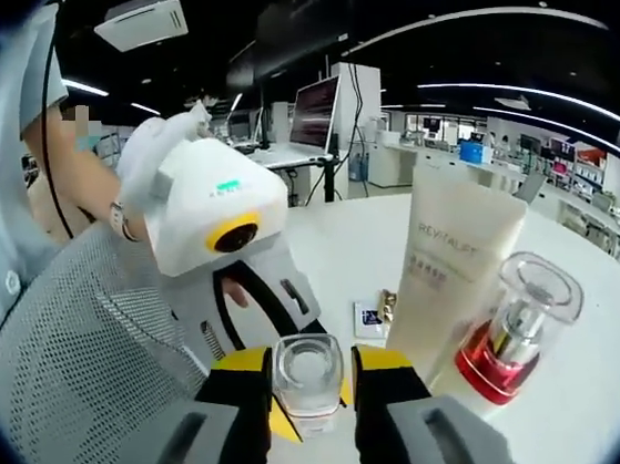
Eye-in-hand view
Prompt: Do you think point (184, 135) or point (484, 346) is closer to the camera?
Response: Point (484, 346)

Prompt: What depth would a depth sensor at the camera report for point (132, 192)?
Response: 80 mm

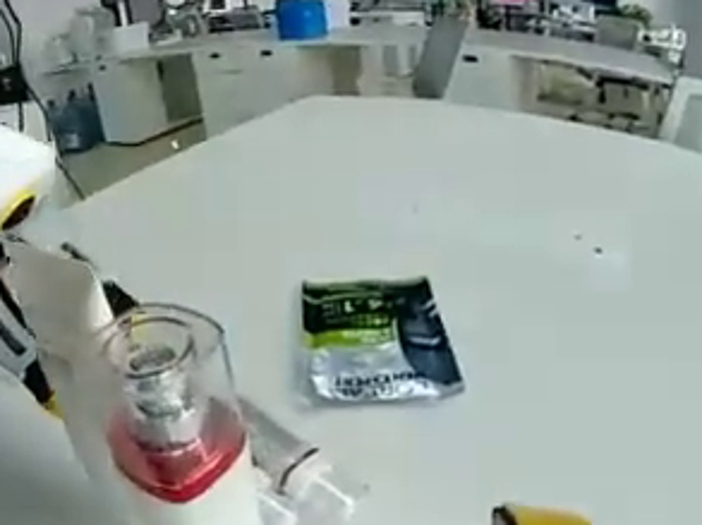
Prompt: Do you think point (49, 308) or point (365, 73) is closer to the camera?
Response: Point (49, 308)

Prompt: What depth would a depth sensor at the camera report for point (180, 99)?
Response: 3530 mm

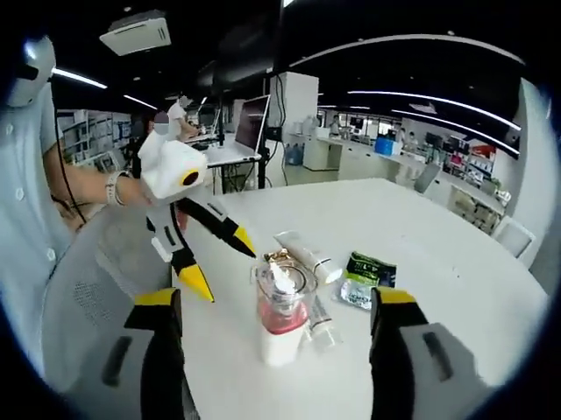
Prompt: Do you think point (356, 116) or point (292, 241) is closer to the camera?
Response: Point (292, 241)

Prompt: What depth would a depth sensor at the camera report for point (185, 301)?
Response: 256 mm

